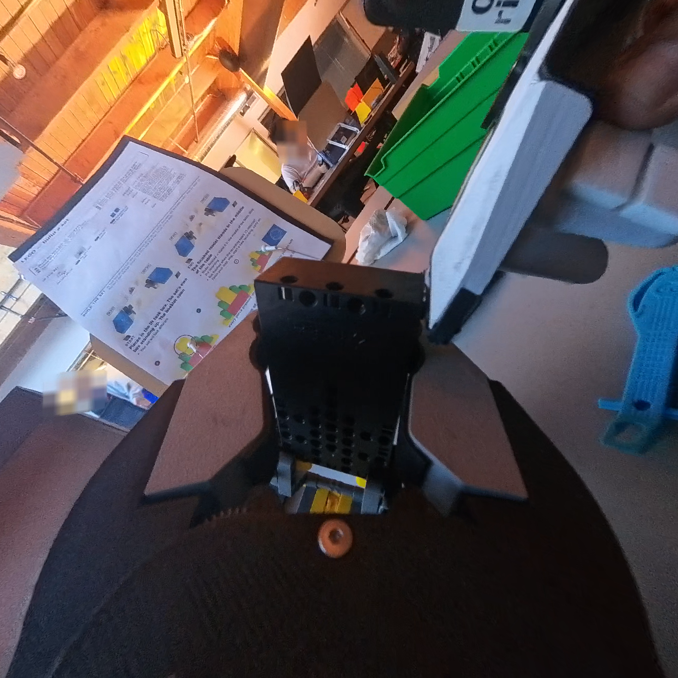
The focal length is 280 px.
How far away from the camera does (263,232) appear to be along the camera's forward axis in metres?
0.416

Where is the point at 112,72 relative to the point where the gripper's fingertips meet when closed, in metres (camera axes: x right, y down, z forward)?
(-3.033, -3.562, 3.662)

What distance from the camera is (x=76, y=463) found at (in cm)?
40.3

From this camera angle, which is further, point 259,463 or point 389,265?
point 389,265

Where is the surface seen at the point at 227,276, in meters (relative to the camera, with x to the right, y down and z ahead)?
(-0.157, -0.089, 0.402)

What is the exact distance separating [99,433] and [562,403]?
1.818 feet

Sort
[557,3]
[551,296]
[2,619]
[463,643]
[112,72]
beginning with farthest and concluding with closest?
[112,72] → [2,619] → [551,296] → [557,3] → [463,643]

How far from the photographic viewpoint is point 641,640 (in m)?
0.042

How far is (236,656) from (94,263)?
53.6 centimetres

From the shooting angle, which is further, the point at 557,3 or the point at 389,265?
the point at 389,265

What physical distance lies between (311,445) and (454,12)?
0.209m

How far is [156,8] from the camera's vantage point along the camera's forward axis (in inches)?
146.72

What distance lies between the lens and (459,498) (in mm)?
62

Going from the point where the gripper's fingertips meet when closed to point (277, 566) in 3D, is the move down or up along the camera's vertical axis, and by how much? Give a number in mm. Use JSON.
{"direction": "down", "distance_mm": 52}

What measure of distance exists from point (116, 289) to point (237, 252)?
17.4 centimetres

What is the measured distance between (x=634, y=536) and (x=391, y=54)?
4.841 metres

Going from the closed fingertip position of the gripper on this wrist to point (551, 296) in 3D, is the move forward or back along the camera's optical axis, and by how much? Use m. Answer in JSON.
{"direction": "forward", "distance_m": 0.029}

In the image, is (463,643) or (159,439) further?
(159,439)

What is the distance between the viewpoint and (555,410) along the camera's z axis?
0.143m

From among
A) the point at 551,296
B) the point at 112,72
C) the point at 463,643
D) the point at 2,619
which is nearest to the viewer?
the point at 463,643

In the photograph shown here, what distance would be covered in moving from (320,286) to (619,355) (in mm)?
149

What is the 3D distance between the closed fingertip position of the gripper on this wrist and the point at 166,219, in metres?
0.405

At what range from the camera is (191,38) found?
4.363 metres

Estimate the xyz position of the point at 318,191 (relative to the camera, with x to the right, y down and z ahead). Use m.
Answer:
(-0.129, -0.920, 1.780)

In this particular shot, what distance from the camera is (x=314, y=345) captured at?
103 millimetres

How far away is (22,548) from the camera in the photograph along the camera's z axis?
14.00 inches

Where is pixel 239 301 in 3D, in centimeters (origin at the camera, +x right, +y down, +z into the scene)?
(-13.8, -5.2, 39.6)
